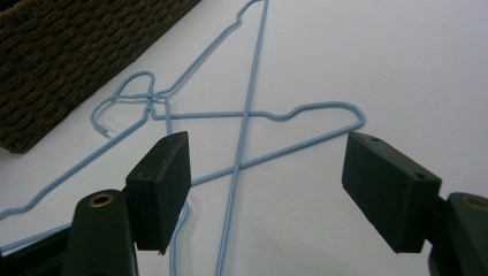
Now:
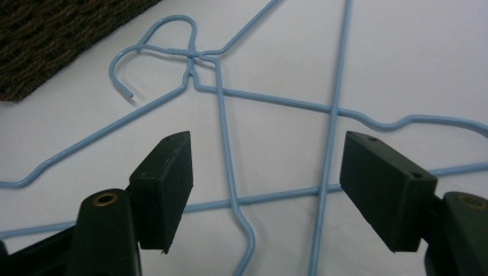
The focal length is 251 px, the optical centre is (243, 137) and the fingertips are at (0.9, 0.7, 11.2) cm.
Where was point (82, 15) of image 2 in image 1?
[70, 83]
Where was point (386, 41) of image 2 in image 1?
[285, 61]
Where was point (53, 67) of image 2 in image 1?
[50, 123]
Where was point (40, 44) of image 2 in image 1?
[40, 107]
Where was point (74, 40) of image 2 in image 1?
[65, 101]
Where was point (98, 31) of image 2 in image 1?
[83, 93]
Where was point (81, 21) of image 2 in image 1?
[69, 87]
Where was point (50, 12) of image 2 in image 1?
[46, 84]
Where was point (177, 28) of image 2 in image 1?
[141, 80]
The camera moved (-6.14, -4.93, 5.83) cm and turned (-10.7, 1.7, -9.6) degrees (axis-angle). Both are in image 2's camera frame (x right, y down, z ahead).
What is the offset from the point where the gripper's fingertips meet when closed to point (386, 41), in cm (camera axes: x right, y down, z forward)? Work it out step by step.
Same point in image 1: (285, 61)
Lens distortion: small
With the camera's turn undone = (285, 61) rotated by (10.7, -1.7, 9.6) degrees = (297, 15)
Parallax in x = 297 − 386 = -89 px
Pixels from centre = 297 − 243 = 54 px
Depth = (focal length × move right − pixels from centre × move ahead) ÷ parallax = (251 × (-6.14) − 54 × 5.83) ÷ (-89) = (-1541.14 − 314.82) ÷ (-89) = -1855.96 ÷ (-89) = 20.9 cm
Right of the camera = (x − centre x) × depth ÷ focal length = (386 − 243) × 20.9 ÷ 251 = 11.9 cm
Down from the camera = (y − centre y) × depth ÷ focal length = (41 − 137) × 20.9 ÷ 251 = -8.0 cm
From the fingertips = (right, down, depth) − fingertips = (11.9, -8.0, 20.9) − (0.9, 0.7, 11.2) = (11.0, -8.7, 9.7) cm
If I closed now, would that point be between the fingertips? no
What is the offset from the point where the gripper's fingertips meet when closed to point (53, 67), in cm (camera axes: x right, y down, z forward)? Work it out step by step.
Same point in image 1: (50, 123)
Lens distortion: small
With the camera's turn undone = (50, 123) rotated by (10.7, -1.7, 9.6) degrees = (39, 39)
Parallax in y = 39 − 67 = -28 px
Pixels from centre = 39 − 137 = -98 px
Depth = (focal length × move down − pixels from centre × move ahead) ÷ parallax = (251 × (-4.93) − (-98) × 5.83) ÷ (-28) = (-1237.43 − (-571.34)) ÷ (-28) = -666.09 ÷ (-28) = 23.8 cm
Right of the camera ≈ -18.2 cm
Down from the camera ≈ -6.8 cm
From the fingertips = (right, down, depth) − fingertips = (-18.2, -6.8, 23.8) − (0.9, 0.7, 11.2) = (-19.1, -7.5, 12.6) cm
If I closed now, would that point be between the fingertips? no
